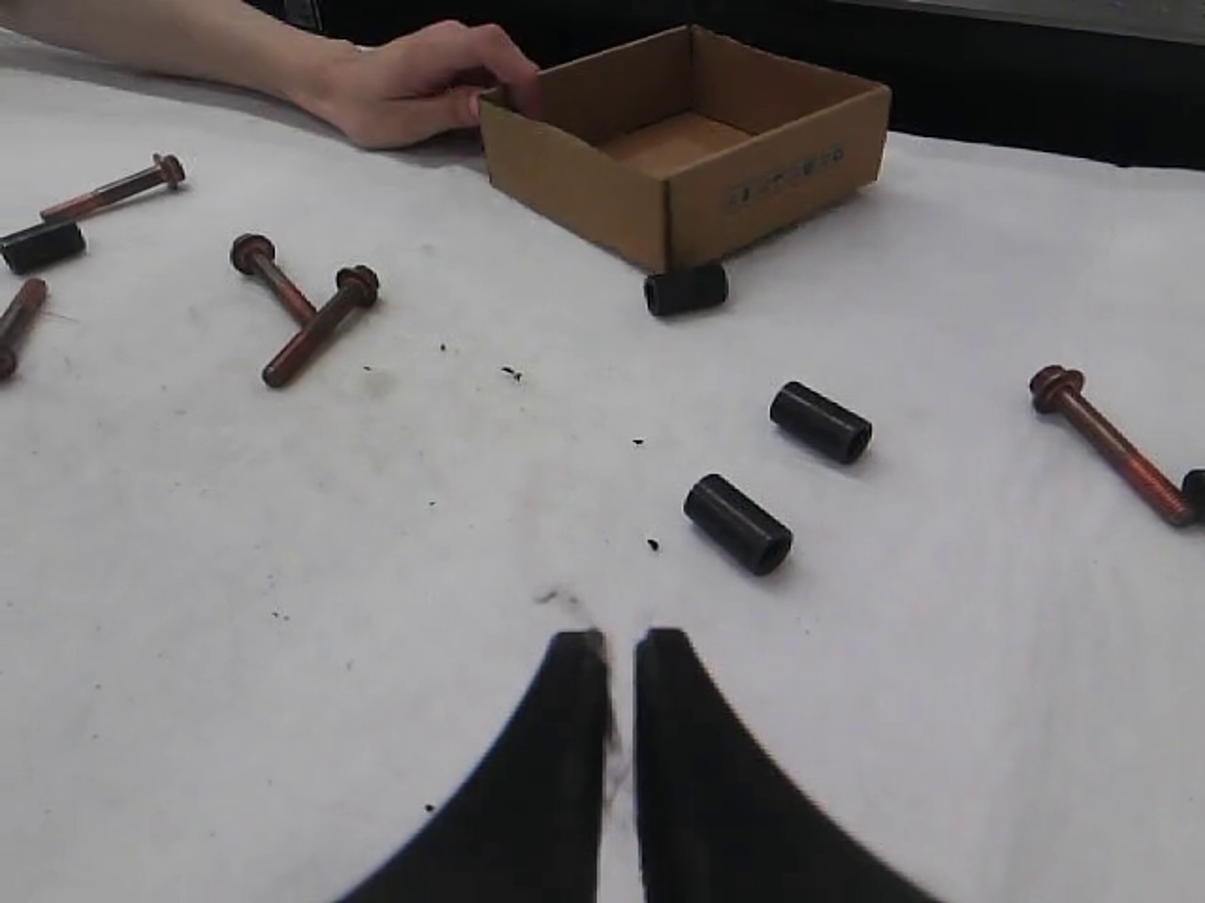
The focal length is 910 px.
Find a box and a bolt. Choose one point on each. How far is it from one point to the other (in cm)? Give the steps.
Box: at (680, 145), depth ~ 51.3 cm
Bolt: at (164, 174), depth ~ 45.8 cm
Offset across the image ~ 26.2 cm
Depth offset = 51.3 - 45.8 = 5.5 cm
Total distance = sqrt(offset across the image**2 + depth offset**2) = sqrt(26.2**2 + 5.5**2) = 26.8 cm
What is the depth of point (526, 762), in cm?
7.7
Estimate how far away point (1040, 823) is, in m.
0.231
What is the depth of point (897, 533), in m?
0.300
